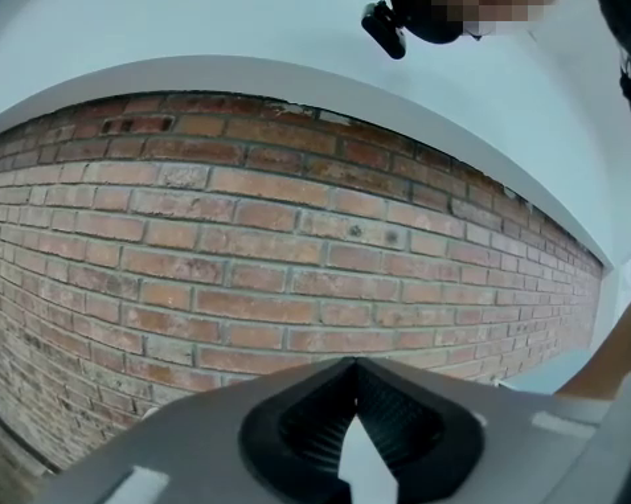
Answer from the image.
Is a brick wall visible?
Yes
